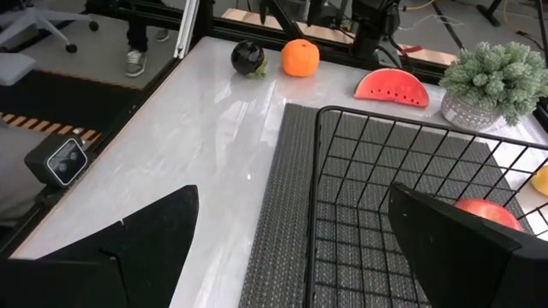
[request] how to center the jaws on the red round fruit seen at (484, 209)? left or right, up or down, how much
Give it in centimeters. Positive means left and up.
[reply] [-21.6, -10.6]
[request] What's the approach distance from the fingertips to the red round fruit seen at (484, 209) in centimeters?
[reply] 15.9
